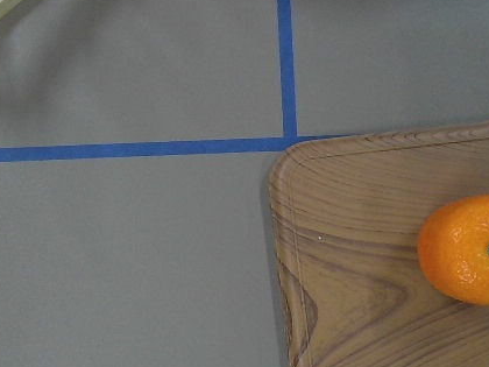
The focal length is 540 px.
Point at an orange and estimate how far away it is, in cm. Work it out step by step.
Location: (479, 248)
Edge pixels: (479, 196), (479, 304)
Span in pixels = 304 - 196 = 108 px
Actual span ~ 6.8 cm
Depth = focal length * actual span / span in pixels = 540 * 6.8 / 108 = 34.0 cm
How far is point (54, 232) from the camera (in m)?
0.387
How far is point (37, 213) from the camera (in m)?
0.388
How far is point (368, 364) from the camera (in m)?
0.373
